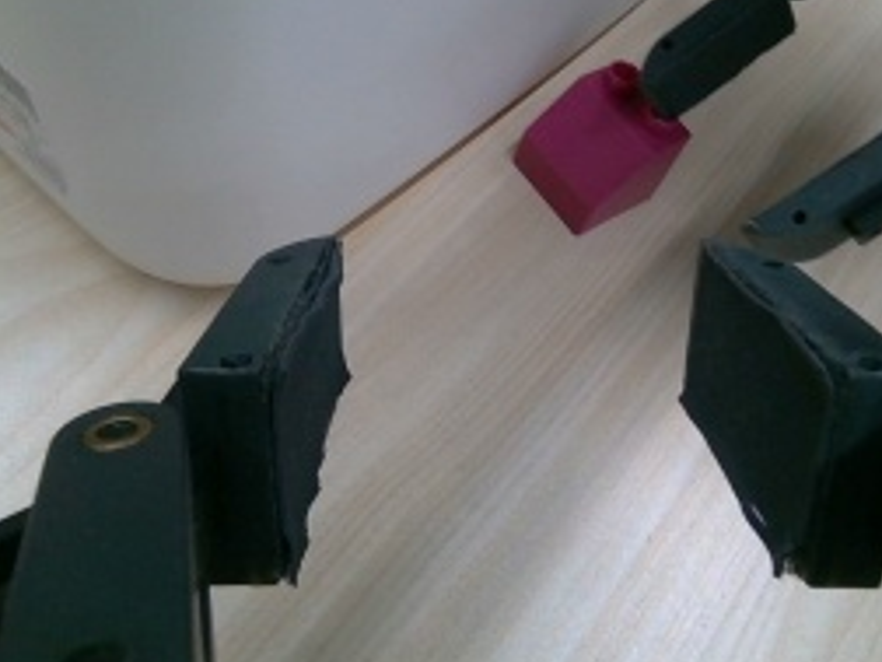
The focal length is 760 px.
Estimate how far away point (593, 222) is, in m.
0.22
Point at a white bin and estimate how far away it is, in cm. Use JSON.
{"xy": [225, 26], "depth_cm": 11.8}
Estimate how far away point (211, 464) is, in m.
0.07
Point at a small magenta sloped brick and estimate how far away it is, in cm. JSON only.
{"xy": [596, 148], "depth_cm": 20.8}
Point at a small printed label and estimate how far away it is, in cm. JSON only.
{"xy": [5, 92], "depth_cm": 14.3}
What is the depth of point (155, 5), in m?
0.11
